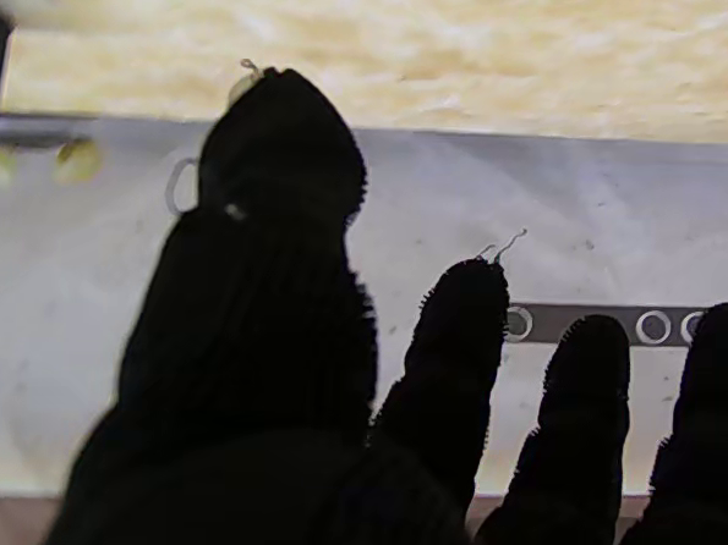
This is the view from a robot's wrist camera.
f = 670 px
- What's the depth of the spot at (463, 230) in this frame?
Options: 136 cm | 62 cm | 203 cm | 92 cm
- 62 cm
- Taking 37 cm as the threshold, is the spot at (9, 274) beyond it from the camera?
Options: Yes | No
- Yes
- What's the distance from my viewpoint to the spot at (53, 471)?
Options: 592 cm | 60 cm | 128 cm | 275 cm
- 60 cm
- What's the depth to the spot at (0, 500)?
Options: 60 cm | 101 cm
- 60 cm
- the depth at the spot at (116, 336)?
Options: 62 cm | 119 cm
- 62 cm
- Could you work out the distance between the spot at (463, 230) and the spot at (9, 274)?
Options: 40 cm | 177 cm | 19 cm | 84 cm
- 40 cm
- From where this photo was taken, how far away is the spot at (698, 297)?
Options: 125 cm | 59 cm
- 59 cm
